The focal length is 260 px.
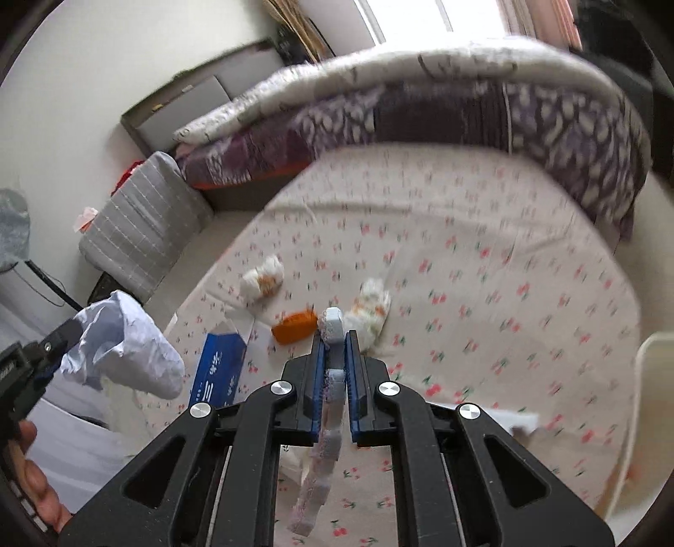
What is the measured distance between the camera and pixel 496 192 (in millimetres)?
281

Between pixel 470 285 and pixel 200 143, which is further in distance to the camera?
pixel 200 143

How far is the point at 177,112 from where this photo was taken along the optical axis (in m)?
1.215

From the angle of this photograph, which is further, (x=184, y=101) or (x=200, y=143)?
(x=184, y=101)

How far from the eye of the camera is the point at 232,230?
3.647 feet

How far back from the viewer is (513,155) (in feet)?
1.076

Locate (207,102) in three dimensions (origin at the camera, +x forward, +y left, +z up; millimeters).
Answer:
(1354, 914, 1221)

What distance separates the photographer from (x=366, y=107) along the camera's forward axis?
46.1 cm

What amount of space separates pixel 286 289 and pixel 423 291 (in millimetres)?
172

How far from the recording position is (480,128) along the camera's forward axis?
1.132ft

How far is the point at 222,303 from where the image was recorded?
36.7 cm

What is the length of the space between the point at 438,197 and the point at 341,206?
14.1cm

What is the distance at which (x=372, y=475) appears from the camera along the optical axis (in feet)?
0.536

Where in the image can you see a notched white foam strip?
(328,404)

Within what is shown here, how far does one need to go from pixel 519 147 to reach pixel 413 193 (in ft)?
0.748

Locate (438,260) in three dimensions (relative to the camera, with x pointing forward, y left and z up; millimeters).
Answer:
(263, -108, 16)

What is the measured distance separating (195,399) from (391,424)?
0.847 ft

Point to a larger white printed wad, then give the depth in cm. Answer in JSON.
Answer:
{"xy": [371, 313], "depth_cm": 23.2}

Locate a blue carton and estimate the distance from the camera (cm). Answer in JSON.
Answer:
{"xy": [218, 369], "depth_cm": 24.7}

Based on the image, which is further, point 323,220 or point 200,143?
point 200,143
